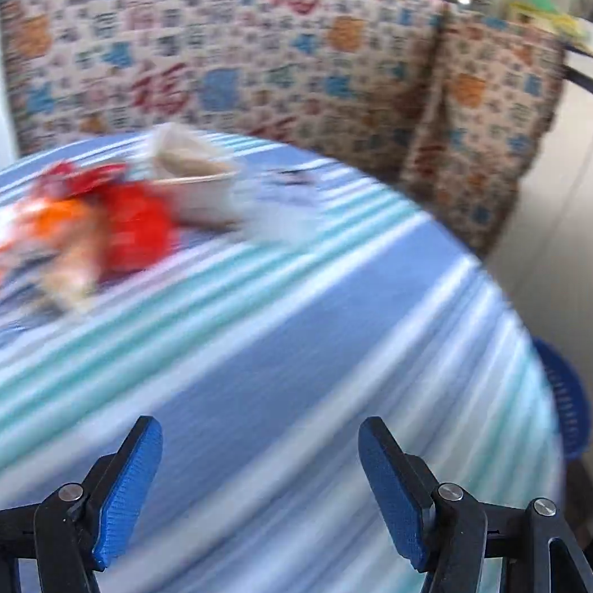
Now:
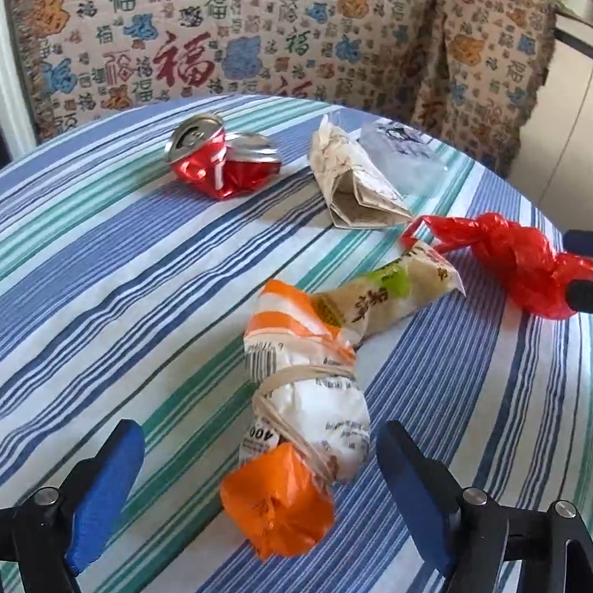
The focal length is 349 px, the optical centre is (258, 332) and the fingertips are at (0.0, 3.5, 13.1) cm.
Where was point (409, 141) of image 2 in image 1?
[291, 184]
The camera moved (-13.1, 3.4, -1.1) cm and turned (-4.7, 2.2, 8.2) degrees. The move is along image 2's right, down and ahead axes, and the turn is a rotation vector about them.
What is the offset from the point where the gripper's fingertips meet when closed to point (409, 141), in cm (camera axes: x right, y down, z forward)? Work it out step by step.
In image 1: (291, 184)
Lens distortion: too large to triangulate
Estimated depth: about 24.7 cm
Right of the camera: about 13.0 cm
Down from the camera: about -16.5 cm
From the fingertips = (right, down, depth) - fingertips = (13.0, -16.5, 24.7) - (0.0, 3.5, 13.1) = (13.0, -20.0, 11.6) cm
Between the fingers? no
